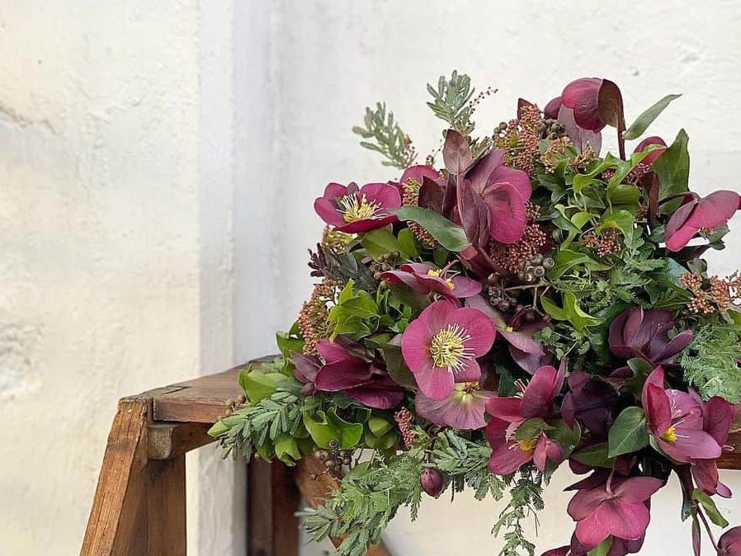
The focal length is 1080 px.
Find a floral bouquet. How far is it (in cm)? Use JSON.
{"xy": [522, 340], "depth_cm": 73.6}
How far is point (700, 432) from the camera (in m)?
0.679
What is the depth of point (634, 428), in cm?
68.2
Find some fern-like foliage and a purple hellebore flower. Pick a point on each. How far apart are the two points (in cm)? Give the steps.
Fern-like foliage: pixel (513, 546), depth ≈ 73.0 cm
Purple hellebore flower: pixel (516, 417), depth ≈ 69.4 cm
Offset in the image plane ≈ 9.0 cm
Depth offset = 73.0 - 69.4 = 3.6 cm
Total distance = sqrt(offset in the image plane^2 + depth offset^2) = sqrt(9.0^2 + 3.6^2) = 9.7 cm
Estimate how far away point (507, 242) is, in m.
0.735
